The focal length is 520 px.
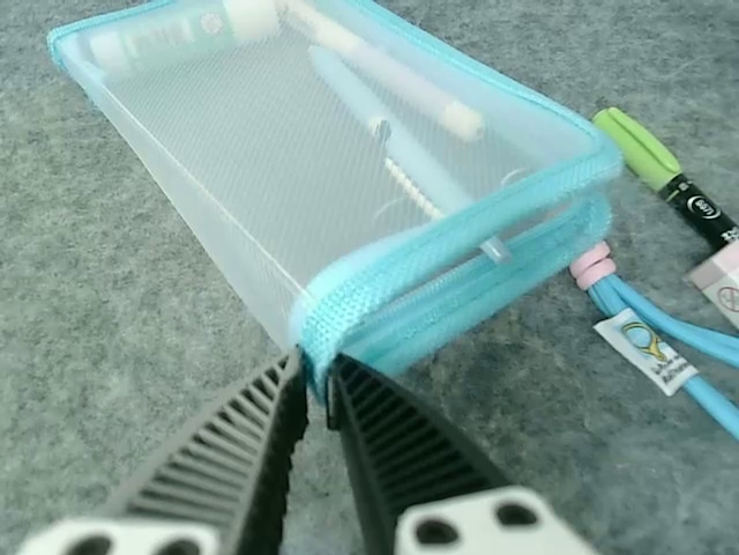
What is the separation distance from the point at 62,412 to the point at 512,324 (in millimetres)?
150

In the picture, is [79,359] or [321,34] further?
[321,34]

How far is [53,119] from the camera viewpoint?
0.214 meters

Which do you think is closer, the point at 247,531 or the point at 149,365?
the point at 247,531

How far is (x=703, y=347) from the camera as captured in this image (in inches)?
6.36

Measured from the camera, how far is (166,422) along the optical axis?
0.169m

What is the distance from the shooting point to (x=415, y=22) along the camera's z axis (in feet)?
0.717

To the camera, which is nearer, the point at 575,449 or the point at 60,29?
the point at 575,449

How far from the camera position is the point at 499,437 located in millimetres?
161

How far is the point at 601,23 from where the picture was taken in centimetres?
21.2

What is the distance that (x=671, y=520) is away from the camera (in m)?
0.150

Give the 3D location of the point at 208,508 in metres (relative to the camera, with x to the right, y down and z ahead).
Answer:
(-0.024, 0.034, 0.078)

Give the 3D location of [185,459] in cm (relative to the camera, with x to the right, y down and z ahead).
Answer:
(-3.1, 3.0, 8.9)

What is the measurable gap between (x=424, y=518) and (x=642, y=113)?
0.597ft

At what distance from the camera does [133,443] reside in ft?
0.548

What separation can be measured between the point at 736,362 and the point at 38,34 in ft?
0.985

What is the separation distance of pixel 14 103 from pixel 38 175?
41mm
